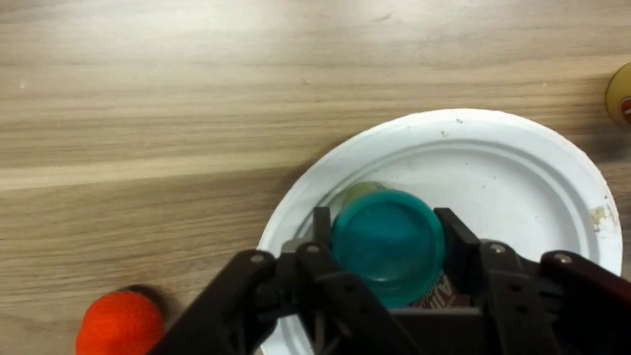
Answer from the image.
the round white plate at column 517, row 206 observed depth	21.8 cm
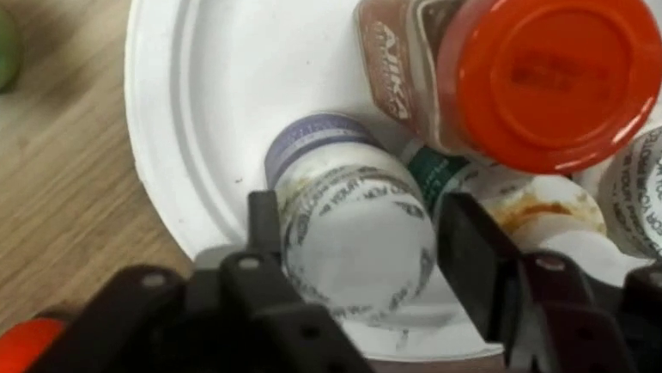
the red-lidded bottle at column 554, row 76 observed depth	13.5 cm
